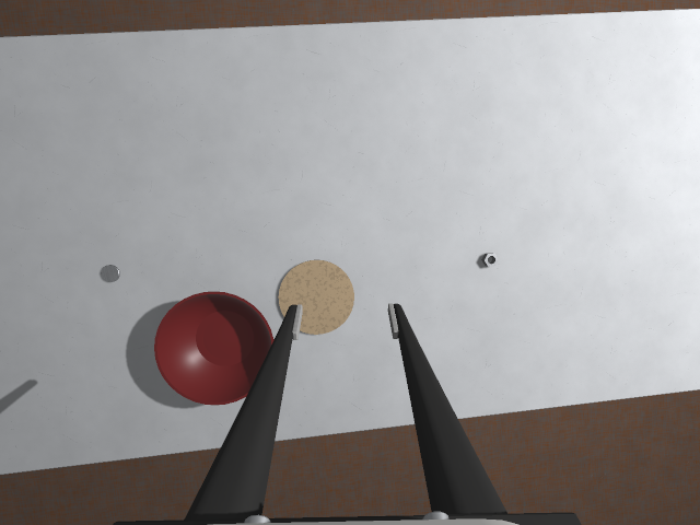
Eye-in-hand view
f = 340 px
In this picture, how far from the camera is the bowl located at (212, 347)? 16.3 inches
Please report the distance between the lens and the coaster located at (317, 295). 16.4 inches
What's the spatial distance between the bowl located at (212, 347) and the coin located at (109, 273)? 5.8 inches
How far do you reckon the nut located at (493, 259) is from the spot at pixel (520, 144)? 5.8 inches
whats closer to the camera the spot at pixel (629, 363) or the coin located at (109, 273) The coin located at (109, 273)
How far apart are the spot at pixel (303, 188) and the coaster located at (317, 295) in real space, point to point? 5.2 inches
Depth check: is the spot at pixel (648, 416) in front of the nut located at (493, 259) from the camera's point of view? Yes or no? No
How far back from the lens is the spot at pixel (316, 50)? 15.5 inches
